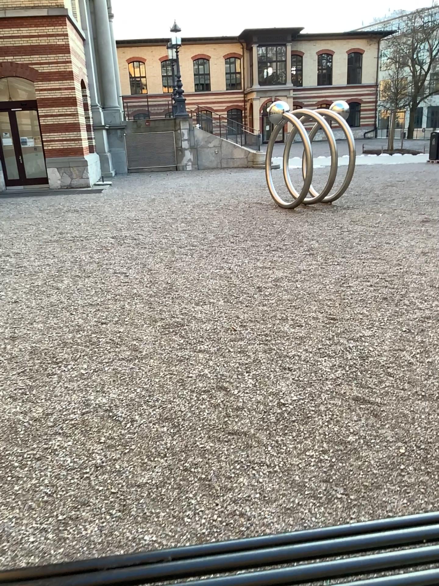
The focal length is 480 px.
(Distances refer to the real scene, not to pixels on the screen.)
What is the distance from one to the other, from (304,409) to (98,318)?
2318 millimetres

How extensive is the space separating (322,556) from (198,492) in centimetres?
100

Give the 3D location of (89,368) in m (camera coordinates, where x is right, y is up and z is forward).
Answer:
(-0.94, -0.60, 3.54)

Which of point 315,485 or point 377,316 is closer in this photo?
point 315,485

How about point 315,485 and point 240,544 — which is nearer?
point 240,544

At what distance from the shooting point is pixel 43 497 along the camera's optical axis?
7.50 feet

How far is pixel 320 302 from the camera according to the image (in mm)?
4691

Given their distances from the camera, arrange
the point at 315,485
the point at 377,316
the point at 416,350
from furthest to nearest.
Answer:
1. the point at 377,316
2. the point at 416,350
3. the point at 315,485

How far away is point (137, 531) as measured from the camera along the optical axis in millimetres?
2059

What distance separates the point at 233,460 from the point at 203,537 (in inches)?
21.2

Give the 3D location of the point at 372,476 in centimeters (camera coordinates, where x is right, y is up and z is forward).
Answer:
(74, -91, 233)

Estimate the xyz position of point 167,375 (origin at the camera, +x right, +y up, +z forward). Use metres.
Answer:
(-0.36, -0.62, 3.40)

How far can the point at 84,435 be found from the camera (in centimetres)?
274

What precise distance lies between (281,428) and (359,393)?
0.64m

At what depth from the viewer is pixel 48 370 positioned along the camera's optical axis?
3.54 metres

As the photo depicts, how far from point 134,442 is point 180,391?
0.58 meters

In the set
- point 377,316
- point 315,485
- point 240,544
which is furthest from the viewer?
point 377,316

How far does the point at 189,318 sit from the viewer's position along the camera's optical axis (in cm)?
443

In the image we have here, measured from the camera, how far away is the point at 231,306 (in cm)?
468

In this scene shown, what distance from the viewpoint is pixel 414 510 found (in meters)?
2.09

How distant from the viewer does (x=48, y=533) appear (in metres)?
2.07

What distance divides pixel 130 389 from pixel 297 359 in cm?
123

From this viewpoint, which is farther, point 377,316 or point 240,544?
point 377,316
